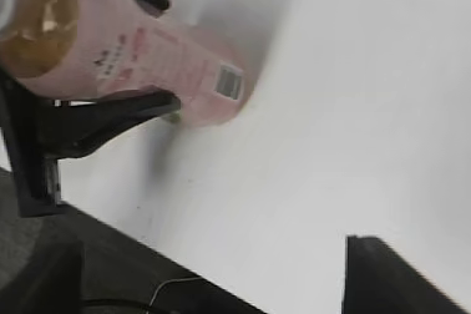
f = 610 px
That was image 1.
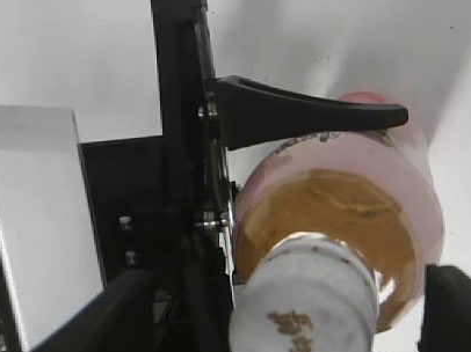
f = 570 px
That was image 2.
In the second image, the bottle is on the right.
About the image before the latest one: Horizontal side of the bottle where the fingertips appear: right
